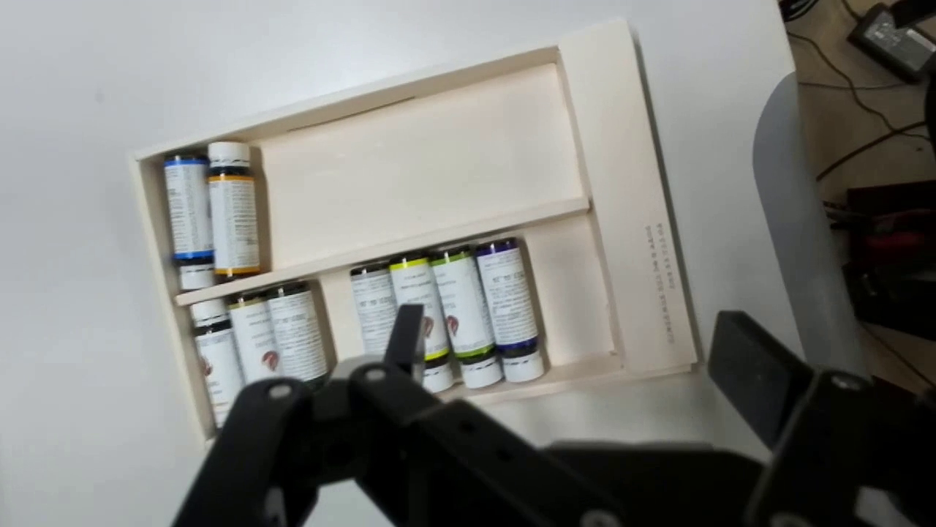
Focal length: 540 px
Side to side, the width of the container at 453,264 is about one inch.
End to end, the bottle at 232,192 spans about three inches.
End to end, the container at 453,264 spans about three inches.
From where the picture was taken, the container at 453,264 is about twelve inches away.
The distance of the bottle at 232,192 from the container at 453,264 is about five inches.
